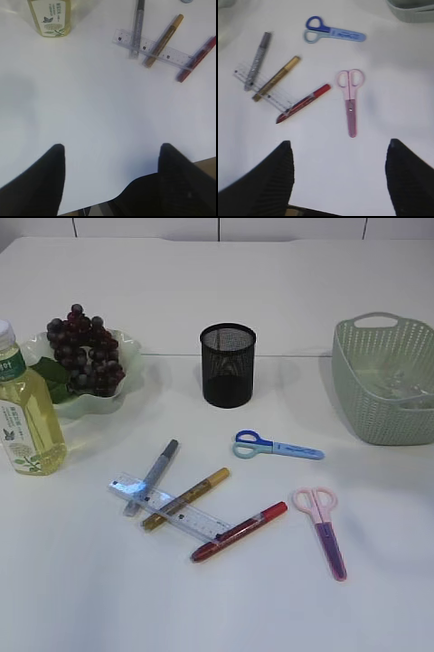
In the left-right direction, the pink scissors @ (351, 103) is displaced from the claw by 2.8 cm to the right.
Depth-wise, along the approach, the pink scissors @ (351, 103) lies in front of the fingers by 26.3 cm.
